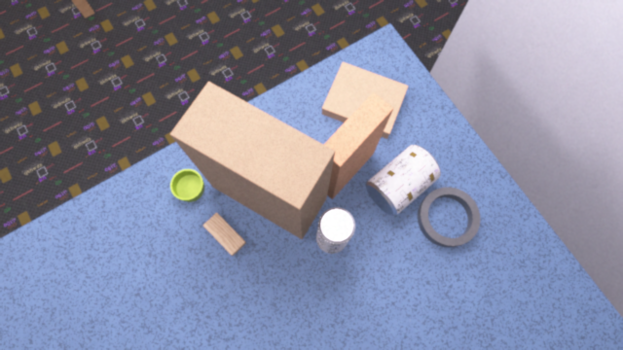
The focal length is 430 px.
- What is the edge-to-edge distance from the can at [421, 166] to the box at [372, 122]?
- 2.8 cm
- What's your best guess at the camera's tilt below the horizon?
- 74 degrees
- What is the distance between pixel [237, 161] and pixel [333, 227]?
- 18.0 cm
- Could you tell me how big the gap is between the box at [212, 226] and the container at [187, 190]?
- 4.2 cm
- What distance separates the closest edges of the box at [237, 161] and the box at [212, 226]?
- 3.5 cm
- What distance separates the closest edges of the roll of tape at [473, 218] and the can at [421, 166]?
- 1.1 cm
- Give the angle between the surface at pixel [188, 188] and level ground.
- 0 degrees
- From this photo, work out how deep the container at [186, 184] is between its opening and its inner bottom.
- 2.1 cm
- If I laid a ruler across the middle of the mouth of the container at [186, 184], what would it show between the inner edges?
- 5.0 cm
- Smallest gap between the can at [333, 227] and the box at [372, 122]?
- 4.2 cm
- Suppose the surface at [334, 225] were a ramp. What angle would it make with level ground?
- 0 degrees
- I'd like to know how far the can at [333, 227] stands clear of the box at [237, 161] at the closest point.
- 1.6 cm
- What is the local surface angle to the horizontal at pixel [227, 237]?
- 0 degrees
